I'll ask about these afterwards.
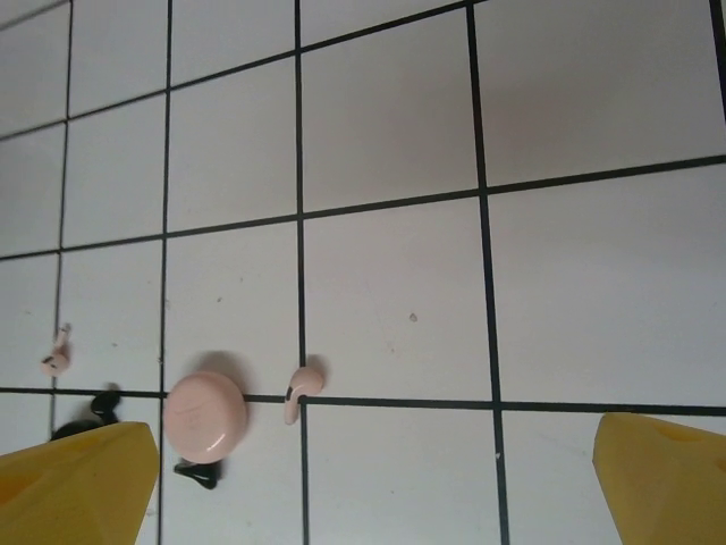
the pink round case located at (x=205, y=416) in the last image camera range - 24 cm
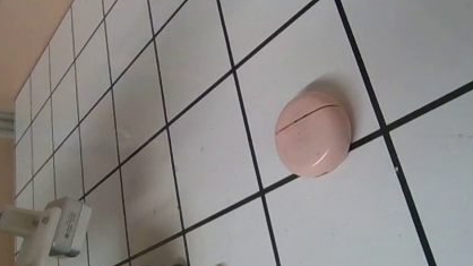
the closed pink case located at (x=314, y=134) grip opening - 5 cm
